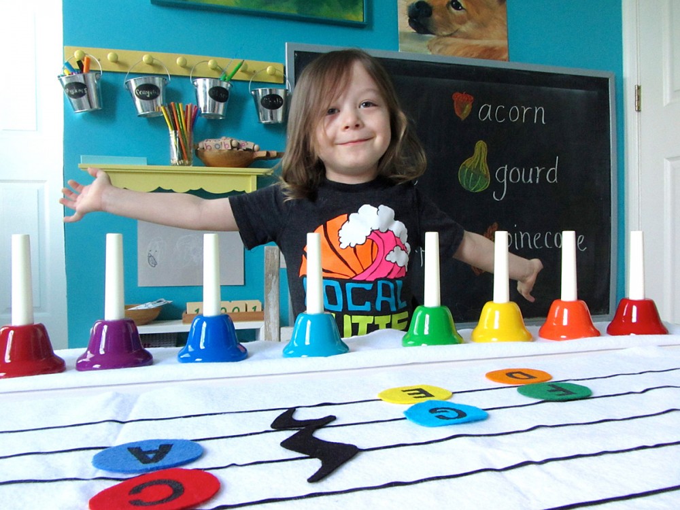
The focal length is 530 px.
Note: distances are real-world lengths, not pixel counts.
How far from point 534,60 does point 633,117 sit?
494 millimetres

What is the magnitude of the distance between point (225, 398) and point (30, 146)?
1965mm

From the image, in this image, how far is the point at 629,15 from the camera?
2168mm

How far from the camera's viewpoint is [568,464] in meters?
0.27

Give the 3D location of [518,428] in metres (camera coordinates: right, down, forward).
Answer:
(0.11, 0.11, 0.32)

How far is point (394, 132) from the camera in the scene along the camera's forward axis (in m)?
1.02

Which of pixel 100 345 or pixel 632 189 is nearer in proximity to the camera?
pixel 100 345

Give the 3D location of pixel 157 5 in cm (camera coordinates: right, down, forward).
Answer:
(-60, -82, 172)

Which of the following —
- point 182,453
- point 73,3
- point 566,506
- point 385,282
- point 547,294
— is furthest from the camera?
point 547,294

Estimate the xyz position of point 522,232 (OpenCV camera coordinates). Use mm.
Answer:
(698, -87, 2012)

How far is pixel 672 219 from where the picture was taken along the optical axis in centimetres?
211

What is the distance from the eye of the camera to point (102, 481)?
25 centimetres

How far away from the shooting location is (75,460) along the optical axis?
279 millimetres

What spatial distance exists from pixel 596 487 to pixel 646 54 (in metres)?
2.40

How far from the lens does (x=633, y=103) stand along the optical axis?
85.0 inches

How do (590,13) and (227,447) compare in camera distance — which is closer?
(227,447)

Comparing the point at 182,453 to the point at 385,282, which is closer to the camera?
the point at 182,453

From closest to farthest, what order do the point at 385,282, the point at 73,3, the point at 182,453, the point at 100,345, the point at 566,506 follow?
the point at 566,506
the point at 182,453
the point at 100,345
the point at 385,282
the point at 73,3

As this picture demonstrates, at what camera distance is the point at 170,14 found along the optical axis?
5.69 feet

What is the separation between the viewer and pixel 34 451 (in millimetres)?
291

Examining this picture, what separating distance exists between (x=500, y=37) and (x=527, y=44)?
13 cm

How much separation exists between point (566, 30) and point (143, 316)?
1928 millimetres

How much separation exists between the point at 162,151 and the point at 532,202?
1.37 m
